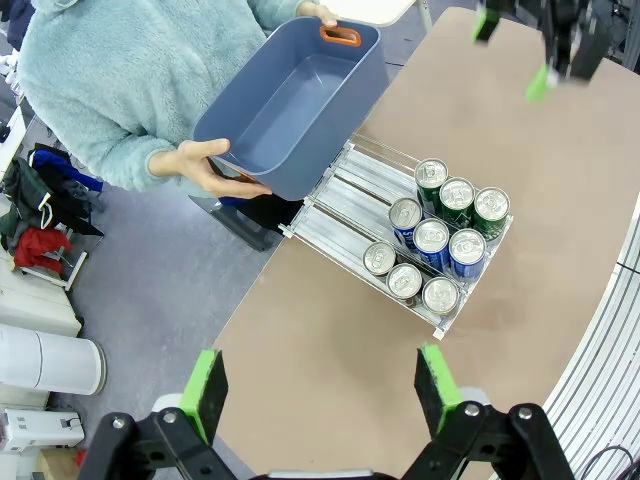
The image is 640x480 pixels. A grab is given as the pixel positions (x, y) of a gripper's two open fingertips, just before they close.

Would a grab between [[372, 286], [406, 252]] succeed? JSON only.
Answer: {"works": true}

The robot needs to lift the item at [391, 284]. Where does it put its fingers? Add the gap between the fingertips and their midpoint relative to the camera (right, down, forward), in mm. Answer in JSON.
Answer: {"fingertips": [[380, 289], [407, 259]], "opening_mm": 63, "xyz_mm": [112, 48, 544]}

